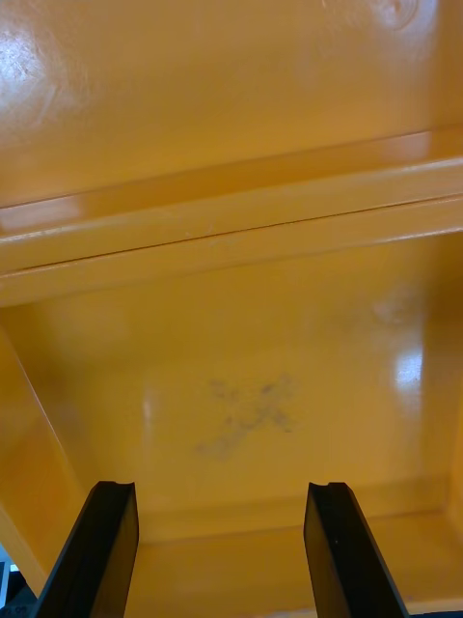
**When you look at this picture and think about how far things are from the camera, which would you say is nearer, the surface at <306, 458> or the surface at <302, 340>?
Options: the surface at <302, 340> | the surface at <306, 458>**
the surface at <302, 340>

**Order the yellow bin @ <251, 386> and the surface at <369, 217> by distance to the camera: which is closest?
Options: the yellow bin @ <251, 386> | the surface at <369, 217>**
the surface at <369, 217>

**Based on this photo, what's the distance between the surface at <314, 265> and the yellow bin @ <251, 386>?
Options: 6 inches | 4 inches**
4 inches

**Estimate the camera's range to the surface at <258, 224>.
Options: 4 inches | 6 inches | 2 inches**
6 inches

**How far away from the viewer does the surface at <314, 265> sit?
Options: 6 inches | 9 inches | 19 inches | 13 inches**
9 inches

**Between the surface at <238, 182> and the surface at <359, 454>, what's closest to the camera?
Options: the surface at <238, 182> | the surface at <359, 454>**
the surface at <238, 182>

